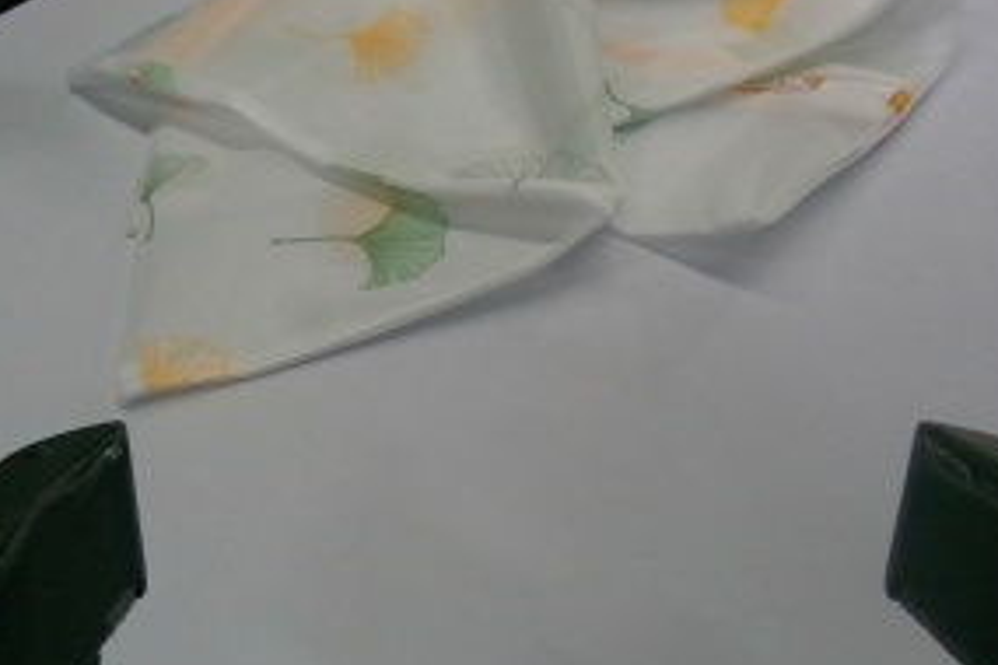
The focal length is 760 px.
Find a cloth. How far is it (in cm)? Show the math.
Pixel: (407, 131)
Edge pixels: (135, 200), (951, 49)
Span in pixels = sqrt((951 - 135)^2 + (200 - 49)^2) = 830 px
Real span: about 30.7 cm
Distance from the camera = focal length * real span / span in pixels = 760 * 30.7 / 830 = 28.1 cm
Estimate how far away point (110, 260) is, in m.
0.288
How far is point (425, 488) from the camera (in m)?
0.193
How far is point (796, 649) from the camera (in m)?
0.156
